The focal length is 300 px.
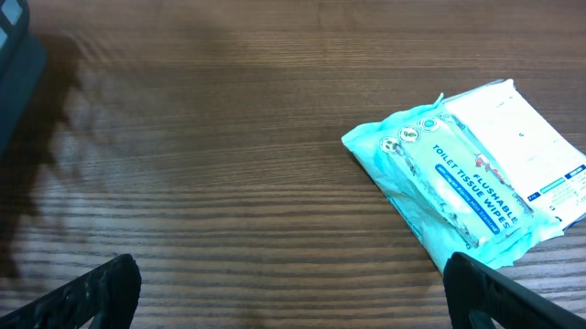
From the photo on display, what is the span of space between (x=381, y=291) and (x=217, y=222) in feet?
0.38

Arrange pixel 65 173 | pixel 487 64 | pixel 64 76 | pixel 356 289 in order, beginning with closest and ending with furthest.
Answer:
pixel 356 289, pixel 65 173, pixel 64 76, pixel 487 64

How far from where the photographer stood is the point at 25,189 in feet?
0.66

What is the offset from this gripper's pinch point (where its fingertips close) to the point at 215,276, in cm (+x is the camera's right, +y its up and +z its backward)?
(-4.7, -3.5, -8.7)

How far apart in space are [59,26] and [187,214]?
240 millimetres

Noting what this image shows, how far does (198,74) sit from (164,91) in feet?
0.11

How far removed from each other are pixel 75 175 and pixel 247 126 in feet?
0.42

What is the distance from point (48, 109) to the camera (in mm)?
234

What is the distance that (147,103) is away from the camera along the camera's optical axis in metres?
0.24

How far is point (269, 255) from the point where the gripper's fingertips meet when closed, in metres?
0.10

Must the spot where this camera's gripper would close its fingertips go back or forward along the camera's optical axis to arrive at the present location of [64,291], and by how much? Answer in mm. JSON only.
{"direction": "back", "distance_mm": 27}

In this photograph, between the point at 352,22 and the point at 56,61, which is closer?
the point at 56,61

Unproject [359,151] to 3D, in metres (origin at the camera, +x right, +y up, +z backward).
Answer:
(0.046, 0.010, -0.210)

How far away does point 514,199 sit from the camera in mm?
175

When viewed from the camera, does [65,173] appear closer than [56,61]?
Yes

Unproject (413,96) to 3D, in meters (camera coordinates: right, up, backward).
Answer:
(0.108, 0.062, -0.267)

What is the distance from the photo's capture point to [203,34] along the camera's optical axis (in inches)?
11.40

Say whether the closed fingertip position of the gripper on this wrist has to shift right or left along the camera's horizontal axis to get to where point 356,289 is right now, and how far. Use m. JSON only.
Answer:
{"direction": "right", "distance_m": 0.040}

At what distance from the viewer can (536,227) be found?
0.18 m

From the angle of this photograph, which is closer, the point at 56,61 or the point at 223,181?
the point at 223,181

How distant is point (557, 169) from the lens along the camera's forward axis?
21.2 centimetres

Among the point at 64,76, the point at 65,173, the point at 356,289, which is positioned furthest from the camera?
the point at 64,76

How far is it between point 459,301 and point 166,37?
309 millimetres

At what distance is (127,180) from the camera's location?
209 mm

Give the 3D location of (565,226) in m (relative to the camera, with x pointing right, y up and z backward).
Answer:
(0.184, -0.041, -0.199)

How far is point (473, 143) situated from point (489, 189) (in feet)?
0.11

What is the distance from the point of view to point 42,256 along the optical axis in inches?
7.13
